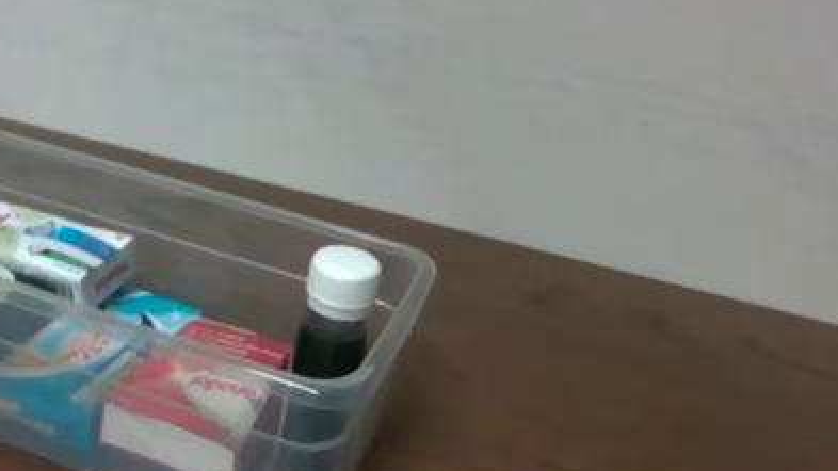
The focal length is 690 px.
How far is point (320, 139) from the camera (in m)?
0.615
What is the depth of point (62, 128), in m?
0.685
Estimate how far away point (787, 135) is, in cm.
51.1
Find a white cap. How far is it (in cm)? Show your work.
Position in the image: (344, 265)
Edges: (335, 319), (350, 248)
Size in pixels = sqrt((350 - 335)^2 + (319 - 248)^2) = 73 px
True size: about 3.1 cm
Depth = focal length * true size / size in pixels = 690 * 3.1 / 73 = 29.3 cm
